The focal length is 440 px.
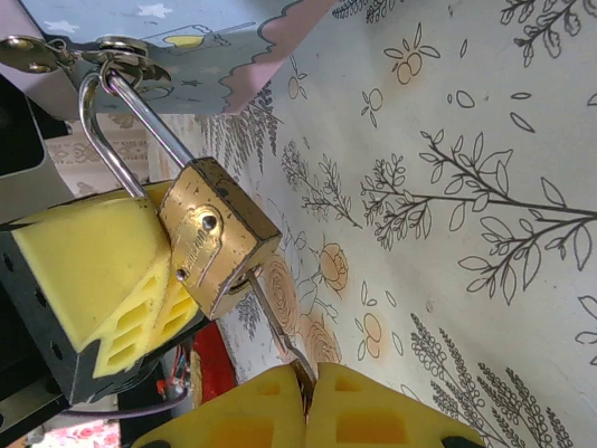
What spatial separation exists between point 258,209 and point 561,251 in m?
0.058

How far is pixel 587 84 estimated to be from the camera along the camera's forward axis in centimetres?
6.4

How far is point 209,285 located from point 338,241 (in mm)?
53

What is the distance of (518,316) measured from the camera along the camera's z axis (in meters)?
0.081

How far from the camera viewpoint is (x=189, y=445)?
0.063 metres

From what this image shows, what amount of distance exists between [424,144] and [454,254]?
0.025 meters

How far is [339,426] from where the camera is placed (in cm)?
7.0

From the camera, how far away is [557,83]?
0.223ft

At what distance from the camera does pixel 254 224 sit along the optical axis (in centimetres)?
9.2

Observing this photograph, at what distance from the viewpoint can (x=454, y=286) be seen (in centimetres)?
9.5

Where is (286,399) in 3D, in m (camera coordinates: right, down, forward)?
(-0.002, 0.030, 0.075)

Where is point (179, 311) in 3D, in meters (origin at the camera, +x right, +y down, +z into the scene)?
(-0.038, 0.028, 0.140)

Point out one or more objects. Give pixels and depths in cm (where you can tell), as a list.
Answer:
- key (276, 332)
- padlock (218, 238): 9.5 cm

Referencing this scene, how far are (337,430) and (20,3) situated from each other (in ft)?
0.312

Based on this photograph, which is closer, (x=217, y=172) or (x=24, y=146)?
(x=217, y=172)

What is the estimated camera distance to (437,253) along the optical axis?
98 millimetres

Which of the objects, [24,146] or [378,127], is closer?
[378,127]
